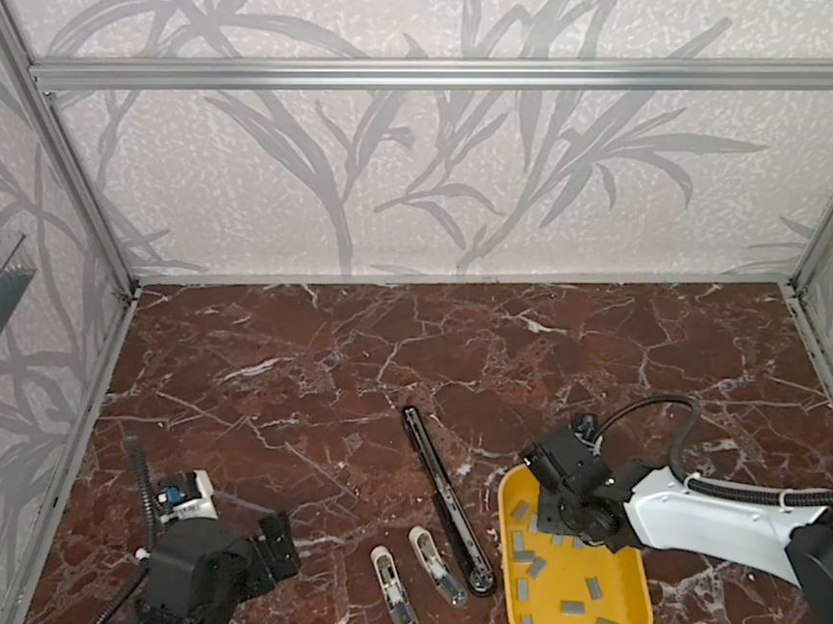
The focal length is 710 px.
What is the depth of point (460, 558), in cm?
91.1
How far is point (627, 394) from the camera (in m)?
1.094
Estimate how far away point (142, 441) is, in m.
1.039
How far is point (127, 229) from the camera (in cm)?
117.8
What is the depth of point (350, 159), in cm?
109.8
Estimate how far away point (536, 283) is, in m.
1.244
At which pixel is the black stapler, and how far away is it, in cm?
(458, 529), 91.7 cm
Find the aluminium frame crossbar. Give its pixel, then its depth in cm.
(44, 73), 95.1 cm
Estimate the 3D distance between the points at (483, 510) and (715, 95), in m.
0.676
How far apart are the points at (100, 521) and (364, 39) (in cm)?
73.6
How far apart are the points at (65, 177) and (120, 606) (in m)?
0.722
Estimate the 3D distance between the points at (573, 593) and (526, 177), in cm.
62.6
